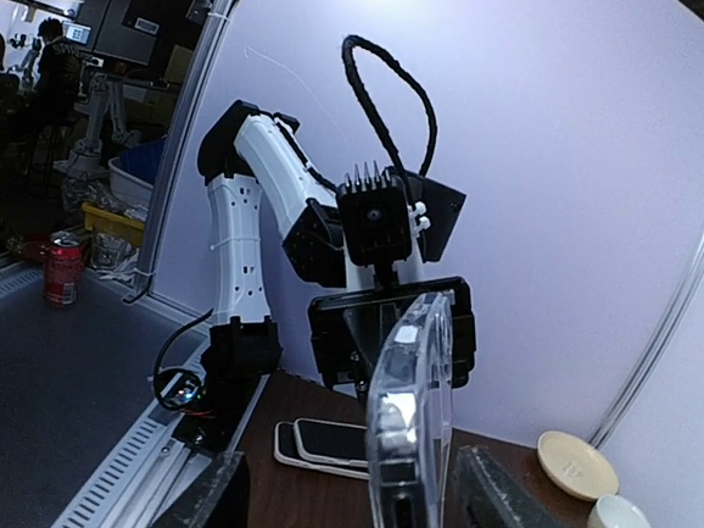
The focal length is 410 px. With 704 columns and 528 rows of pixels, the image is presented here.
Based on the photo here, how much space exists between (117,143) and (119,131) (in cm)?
4.6

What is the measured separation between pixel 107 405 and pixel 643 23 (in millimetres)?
1064

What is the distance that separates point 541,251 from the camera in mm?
672

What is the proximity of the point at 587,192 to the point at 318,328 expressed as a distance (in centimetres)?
60.7

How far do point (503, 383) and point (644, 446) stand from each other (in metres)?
0.34

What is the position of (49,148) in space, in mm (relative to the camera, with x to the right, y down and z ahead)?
(-2480, -932, 2661)

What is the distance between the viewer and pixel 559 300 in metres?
0.69

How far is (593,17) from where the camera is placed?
55.0 centimetres

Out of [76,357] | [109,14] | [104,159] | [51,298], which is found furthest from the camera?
[109,14]

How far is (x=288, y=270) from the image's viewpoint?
705 millimetres

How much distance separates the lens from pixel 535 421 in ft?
2.52

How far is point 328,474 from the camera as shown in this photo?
0.50 metres

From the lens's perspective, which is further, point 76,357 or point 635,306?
point 635,306

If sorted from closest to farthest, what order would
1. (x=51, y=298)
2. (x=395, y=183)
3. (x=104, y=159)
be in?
(x=395, y=183), (x=51, y=298), (x=104, y=159)

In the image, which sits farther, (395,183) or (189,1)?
(189,1)

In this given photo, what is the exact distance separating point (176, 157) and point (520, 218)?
0.60 meters

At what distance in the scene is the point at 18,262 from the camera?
614 mm

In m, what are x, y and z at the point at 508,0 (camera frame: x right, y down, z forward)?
(0.263, -0.434, 0.556)

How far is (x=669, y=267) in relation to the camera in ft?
2.19

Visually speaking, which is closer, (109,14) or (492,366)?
(492,366)

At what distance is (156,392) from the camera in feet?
1.65

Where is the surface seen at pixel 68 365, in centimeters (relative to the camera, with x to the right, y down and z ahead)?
(-39.4, 14.4, 47.1)

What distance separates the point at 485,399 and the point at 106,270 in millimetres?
792
